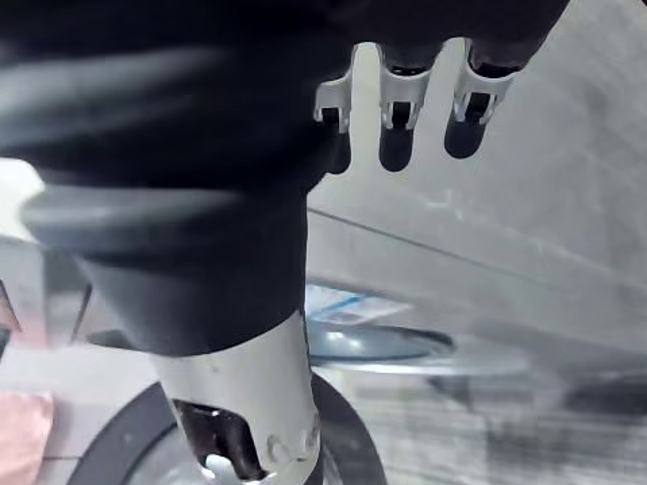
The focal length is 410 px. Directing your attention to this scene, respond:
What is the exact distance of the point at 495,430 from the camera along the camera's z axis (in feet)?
2.491

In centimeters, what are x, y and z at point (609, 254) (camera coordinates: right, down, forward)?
(26.4, 1.1, 35.7)

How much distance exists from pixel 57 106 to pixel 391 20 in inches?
1.77

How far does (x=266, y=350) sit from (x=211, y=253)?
0.128 feet

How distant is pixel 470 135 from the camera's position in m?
0.172

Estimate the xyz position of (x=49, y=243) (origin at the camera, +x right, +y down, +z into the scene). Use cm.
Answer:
(-4.1, 0.0, 6.4)

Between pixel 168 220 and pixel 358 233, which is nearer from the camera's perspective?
pixel 168 220

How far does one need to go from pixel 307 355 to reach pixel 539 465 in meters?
0.774

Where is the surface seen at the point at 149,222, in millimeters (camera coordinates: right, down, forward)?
(-26, -3, 64)

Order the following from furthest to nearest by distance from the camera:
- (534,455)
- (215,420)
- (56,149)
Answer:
(534,455), (215,420), (56,149)

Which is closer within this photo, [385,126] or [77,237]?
[77,237]

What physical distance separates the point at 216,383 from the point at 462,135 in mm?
138

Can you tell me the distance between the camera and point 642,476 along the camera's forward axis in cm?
54.7

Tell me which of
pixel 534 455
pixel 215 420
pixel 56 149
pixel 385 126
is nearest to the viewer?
pixel 56 149

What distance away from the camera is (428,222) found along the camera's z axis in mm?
236

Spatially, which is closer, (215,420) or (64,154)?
(64,154)

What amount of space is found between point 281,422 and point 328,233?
0.321ft

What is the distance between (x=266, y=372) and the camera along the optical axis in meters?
0.101

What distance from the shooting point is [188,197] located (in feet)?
0.205

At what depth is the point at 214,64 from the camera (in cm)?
5.1

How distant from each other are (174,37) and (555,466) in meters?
0.841

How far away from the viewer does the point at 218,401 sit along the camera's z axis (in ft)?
0.320

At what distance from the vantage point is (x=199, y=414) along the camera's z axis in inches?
3.92
